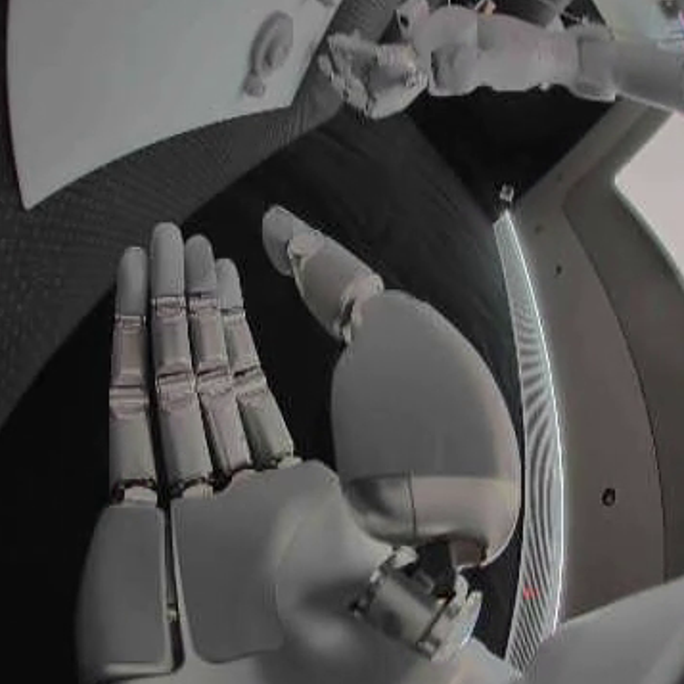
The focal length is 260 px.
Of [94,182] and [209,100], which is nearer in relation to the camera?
[94,182]

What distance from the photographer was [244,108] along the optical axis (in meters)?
0.244

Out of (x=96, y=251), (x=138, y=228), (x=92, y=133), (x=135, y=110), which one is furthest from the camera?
(x=138, y=228)

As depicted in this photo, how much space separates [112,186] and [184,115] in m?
0.082

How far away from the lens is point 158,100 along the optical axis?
124 mm

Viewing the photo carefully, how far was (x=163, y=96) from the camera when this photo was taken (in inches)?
4.95

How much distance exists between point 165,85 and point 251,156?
0.274 metres

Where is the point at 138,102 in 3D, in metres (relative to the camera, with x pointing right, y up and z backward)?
(-0.136, 0.132, -0.109)

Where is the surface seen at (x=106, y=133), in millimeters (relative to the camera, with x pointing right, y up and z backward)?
(-151, 109, -99)

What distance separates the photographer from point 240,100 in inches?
8.84

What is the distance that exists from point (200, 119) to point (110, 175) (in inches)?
3.99

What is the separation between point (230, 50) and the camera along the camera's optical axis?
0.510ft

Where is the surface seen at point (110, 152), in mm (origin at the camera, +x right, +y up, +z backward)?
(-159, 106, -111)

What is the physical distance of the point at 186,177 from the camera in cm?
23.5

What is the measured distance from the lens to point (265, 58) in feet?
0.626

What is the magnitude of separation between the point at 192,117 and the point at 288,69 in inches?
7.02

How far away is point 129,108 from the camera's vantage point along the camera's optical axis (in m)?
0.104

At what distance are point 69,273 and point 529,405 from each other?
223.1 centimetres

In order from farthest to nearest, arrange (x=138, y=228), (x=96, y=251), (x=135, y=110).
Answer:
(x=138, y=228) → (x=96, y=251) → (x=135, y=110)

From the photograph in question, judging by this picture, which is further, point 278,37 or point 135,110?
point 278,37

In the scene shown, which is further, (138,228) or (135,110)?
(138,228)

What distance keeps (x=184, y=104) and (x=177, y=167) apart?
6.9 cm

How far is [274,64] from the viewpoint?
0.200m
